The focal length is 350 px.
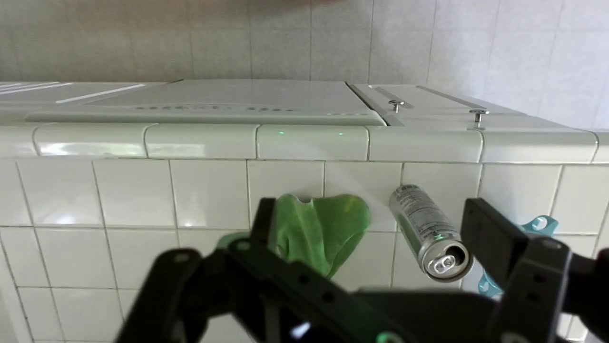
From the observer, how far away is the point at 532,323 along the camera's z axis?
74 mm

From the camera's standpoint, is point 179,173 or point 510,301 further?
point 179,173

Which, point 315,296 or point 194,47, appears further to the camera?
point 194,47

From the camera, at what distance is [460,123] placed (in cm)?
54.5

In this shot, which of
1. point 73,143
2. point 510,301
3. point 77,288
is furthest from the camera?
point 77,288

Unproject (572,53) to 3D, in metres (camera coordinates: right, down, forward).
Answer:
(1.026, -0.457, 1.342)

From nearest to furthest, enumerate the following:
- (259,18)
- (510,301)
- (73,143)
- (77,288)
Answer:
(510,301)
(73,143)
(77,288)
(259,18)

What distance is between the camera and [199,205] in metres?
0.52

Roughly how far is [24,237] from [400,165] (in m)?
0.58

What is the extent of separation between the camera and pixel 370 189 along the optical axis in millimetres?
505

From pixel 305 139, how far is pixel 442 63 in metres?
1.09

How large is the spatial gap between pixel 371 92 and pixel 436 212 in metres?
0.66

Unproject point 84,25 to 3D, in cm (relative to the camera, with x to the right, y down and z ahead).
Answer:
(-82.7, -55.1, 130.8)

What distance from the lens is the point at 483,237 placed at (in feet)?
0.47

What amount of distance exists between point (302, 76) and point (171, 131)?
3.143ft

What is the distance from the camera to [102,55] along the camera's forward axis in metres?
1.35

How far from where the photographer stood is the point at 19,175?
50.6 centimetres

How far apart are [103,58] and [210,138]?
1.15 metres

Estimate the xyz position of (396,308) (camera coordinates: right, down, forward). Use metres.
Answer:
(0.023, 0.035, 0.089)

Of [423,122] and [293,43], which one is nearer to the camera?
[423,122]

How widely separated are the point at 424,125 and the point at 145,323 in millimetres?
497

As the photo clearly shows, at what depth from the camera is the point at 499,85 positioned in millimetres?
1384

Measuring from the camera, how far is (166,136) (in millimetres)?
485
